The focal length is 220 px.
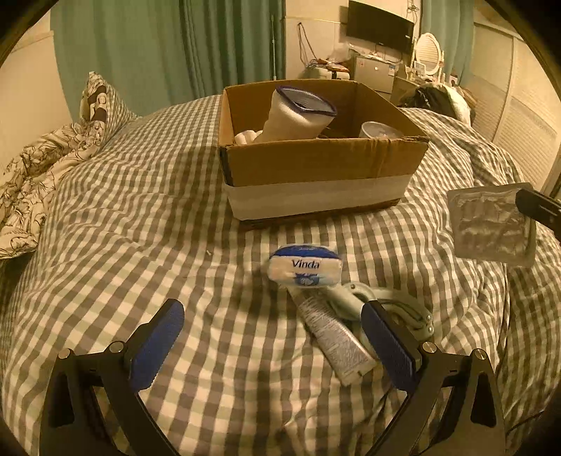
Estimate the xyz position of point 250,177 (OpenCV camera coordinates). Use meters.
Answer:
(-0.018, -0.052, 0.175)

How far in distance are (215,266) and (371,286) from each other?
0.507 feet

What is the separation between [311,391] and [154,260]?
7.11 inches

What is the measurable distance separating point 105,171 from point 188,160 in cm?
15.1

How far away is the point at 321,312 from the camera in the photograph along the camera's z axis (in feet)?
0.57

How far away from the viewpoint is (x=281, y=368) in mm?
152

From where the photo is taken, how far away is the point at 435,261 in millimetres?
190

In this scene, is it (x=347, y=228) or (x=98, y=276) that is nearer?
(x=98, y=276)

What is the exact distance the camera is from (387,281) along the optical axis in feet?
0.61

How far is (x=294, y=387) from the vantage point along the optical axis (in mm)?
139

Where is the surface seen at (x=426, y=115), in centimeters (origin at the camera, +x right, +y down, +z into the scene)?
(49.3, -39.7, 46.9)

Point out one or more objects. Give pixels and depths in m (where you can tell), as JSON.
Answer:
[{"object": "clear lidded tub", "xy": [380, 130]}, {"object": "cardboard box", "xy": [315, 168], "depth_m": 0.175}, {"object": "wall screen", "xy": [380, 26]}, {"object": "Vinda tissue pack", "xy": [305, 267], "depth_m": 0.143}, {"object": "clear plastic blister pack", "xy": [491, 224]}, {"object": "grey tube", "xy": [333, 340], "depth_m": 0.160}]

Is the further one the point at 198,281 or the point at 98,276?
the point at 198,281

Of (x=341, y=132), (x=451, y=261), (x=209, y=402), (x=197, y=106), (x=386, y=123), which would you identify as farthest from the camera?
(x=197, y=106)

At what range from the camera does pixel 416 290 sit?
17.6 cm

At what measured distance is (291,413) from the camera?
12.1 cm

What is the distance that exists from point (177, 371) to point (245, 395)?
2.05 inches

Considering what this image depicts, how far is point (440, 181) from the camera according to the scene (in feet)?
0.93
